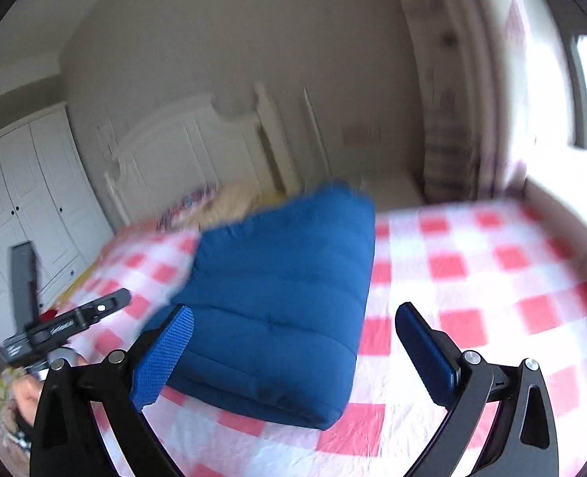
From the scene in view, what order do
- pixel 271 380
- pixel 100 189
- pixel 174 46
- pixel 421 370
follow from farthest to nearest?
pixel 100 189
pixel 174 46
pixel 271 380
pixel 421 370

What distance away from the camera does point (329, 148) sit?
1.12 meters

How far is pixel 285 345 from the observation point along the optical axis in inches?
6.94

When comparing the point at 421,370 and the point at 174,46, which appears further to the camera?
the point at 174,46

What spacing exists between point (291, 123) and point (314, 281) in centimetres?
106.1

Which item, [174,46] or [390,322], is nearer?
[390,322]

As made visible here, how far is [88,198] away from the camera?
1723 mm

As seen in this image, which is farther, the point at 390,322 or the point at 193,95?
the point at 193,95

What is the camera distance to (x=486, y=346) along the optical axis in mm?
184

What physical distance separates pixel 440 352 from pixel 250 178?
1.28 metres

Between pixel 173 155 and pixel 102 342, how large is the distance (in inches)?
49.33

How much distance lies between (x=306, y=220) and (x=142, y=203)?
173.0 centimetres

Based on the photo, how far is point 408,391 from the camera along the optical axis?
0.617ft

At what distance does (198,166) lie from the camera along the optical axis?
4.282ft

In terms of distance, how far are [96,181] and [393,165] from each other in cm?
243.1

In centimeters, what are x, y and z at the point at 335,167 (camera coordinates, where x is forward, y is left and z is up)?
(116.4, -20.7, 35.1)

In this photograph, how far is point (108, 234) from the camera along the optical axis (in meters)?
1.94

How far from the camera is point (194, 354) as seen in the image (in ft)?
0.64

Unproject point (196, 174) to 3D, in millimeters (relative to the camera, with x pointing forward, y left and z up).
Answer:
(1334, 575, 381)

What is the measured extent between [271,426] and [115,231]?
2.53 metres

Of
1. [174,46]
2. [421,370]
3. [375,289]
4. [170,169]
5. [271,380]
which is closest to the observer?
[421,370]

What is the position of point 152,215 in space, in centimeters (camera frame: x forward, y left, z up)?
(162.0, 106.2, 16.9)

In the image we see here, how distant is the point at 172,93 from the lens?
1129 millimetres
